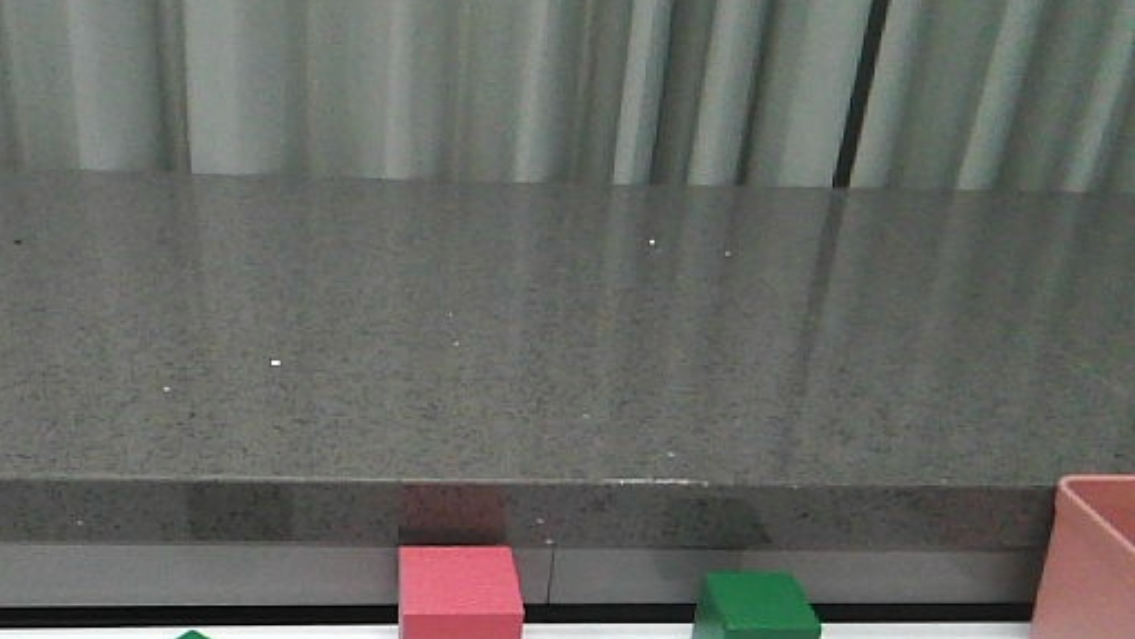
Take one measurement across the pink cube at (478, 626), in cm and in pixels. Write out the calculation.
Real span ≈ 5.9 cm
Opposite edges: (401, 626), (521, 626)
Apparent span = 521 - 401 = 120 px
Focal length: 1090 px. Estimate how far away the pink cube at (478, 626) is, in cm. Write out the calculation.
Distance = focal length · real span / apparent span = 1090 · 5.9 / 120 = 53.6 cm
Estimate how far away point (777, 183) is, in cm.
115.0
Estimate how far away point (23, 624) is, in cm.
61.3
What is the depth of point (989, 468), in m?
0.60
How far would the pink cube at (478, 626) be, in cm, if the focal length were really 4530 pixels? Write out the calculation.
Distance = focal length · real span / apparent span = 4530 · 5.9 / 120 = 222.7 cm
